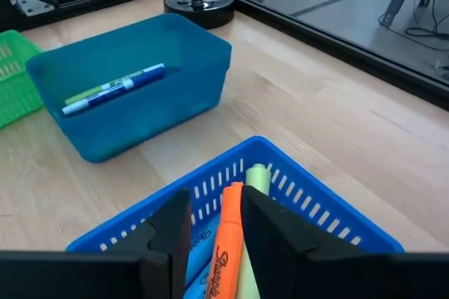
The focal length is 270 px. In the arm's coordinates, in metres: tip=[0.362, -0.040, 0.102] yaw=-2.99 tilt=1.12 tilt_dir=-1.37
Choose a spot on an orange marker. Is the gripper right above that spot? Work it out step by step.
Orange marker: pixel (229, 241)
Going straight down, the gripper lands at: (215, 266)
Offset right in the picture ≈ 0.010 m
Offset up in the picture ≈ 0.013 m
Picture right, in the arm's axes = (cos(yaw), sin(yaw)) = (cos(-2.99), sin(-2.99)) = (-0.989, -0.151)
Picture up, in the arm's axes = (-sin(yaw), cos(yaw)) = (0.151, -0.989)
Move = offset right × picture right + offset up × picture up = 0.010 × (-0.989, -0.151) + 0.013 × (0.151, -0.989) = (-0.008, -0.014) m
New position = tip + move = (0.362, -0.040) + (-0.008, -0.014) = (0.354, -0.054) m
Length of the move = √((-0.008)² + (-0.014)²) = 0.016 m
Lined up (within 0.02 m)? 0.016 < 0.02, so yes
